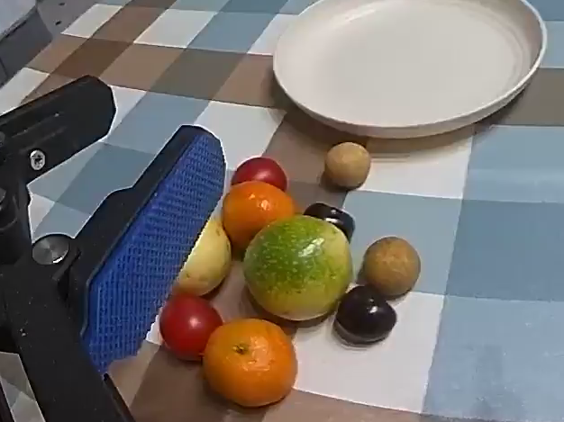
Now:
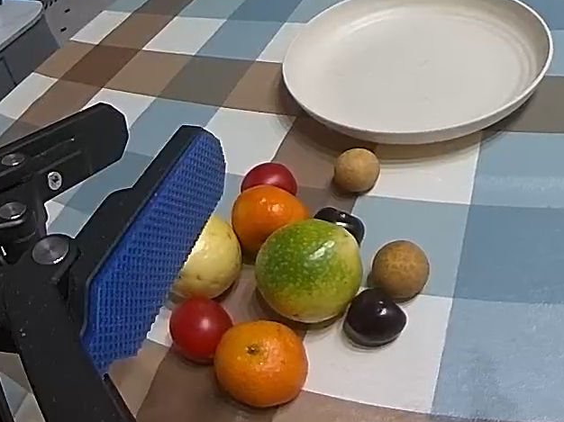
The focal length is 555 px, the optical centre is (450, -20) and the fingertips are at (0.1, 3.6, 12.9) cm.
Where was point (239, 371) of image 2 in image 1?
[228, 370]
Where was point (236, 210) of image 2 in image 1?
[226, 206]
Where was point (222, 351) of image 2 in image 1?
[211, 349]
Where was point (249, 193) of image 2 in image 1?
[238, 189]
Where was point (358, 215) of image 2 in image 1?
[348, 211]
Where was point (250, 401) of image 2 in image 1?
[240, 400]
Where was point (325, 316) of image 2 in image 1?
[315, 314]
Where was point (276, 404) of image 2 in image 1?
[265, 403]
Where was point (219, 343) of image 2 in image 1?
[208, 341]
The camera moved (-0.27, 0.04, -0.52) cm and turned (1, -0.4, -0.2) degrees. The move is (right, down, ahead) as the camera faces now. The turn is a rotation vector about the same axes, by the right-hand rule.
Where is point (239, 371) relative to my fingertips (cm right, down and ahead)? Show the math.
Same point in image 1: (228, 370)
Lens distortion: too large to triangulate
Depth ≈ 16.2 cm
Right of the camera ≈ -8.1 cm
Down from the camera ≈ 15.0 cm
Offset = (right, down, depth) - fingertips = (-8.1, 15.0, 16.2) - (0.1, 3.6, 12.9) = (-8.2, 11.4, 3.3) cm
If I closed now, would that point be between the fingertips? no
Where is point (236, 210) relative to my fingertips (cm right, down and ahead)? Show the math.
Same point in image 1: (226, 206)
Lens distortion: too large to triangulate
Depth ≈ 23.5 cm
Right of the camera ≈ -10.3 cm
Down from the camera ≈ 11.0 cm
Offset = (right, down, depth) - fingertips = (-10.3, 11.0, 23.5) - (0.1, 3.6, 12.9) = (-10.4, 7.4, 10.6) cm
If I closed now, would that point be between the fingertips? no
